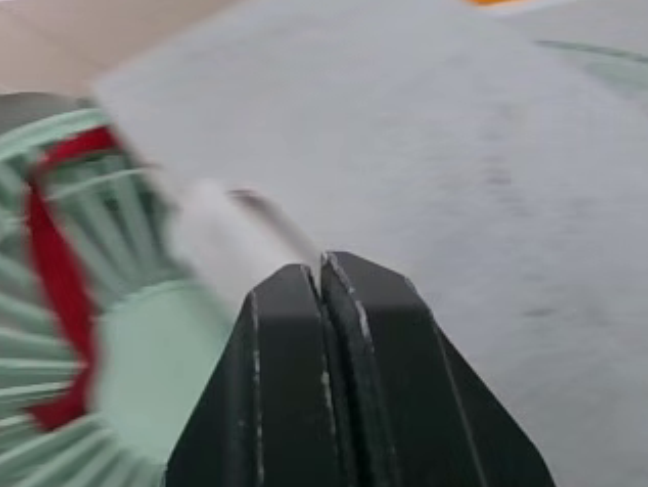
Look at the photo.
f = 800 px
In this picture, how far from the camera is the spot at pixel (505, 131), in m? 0.146m
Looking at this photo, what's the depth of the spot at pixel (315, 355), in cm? 7.2cm
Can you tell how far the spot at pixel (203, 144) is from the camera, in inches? 6.2in
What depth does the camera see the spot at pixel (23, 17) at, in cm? 46.4cm
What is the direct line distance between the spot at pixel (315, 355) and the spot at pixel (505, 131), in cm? 8.6cm
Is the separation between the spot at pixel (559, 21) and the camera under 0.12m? no
